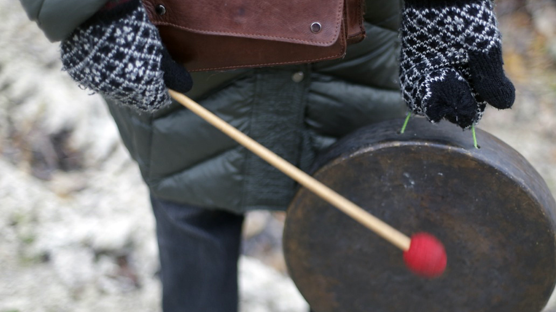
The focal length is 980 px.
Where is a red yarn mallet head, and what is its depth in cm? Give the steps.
Position in the image: (425, 255)
Edge pixels: (414, 234), (437, 276)
Apparent size = √((437 − 414)² + (276 − 234)²) = 48 px
True size ≈ 5.6 cm
Depth = focal length × true size / apparent size = 980 × 5.6 / 48 = 114.3 cm
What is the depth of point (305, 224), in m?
1.216
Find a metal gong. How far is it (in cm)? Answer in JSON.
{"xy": [444, 207], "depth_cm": 116.3}
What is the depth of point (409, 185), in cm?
116.2
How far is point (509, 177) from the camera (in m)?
1.118
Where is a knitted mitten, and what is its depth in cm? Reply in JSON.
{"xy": [452, 57], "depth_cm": 105.6}
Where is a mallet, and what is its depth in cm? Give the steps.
Position in the image: (413, 246)
Edge pixels: (168, 91), (444, 268)
Apparent size = √((444 − 168)² + (268 − 91)²) = 328 px
True size ≈ 37.6 cm
Depth = focal length × true size / apparent size = 980 × 37.6 / 328 = 112.3 cm
